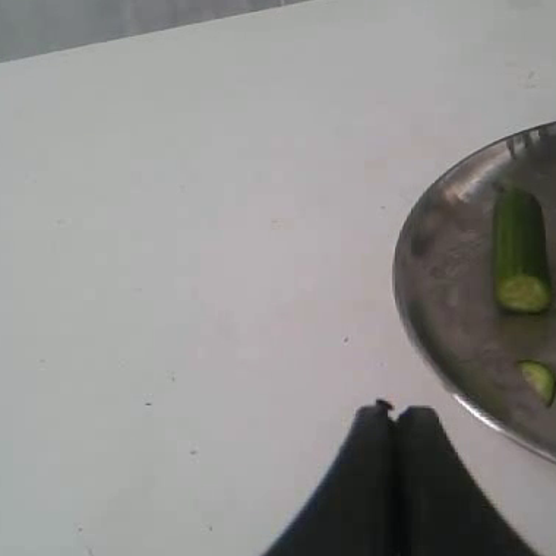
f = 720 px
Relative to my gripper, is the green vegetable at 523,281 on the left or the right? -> right
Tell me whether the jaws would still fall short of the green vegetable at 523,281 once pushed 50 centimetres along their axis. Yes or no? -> no
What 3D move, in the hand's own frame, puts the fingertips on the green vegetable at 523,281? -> right by 6.0 centimetres / down by 4.7 centimetres / forward by 19.8 centimetres
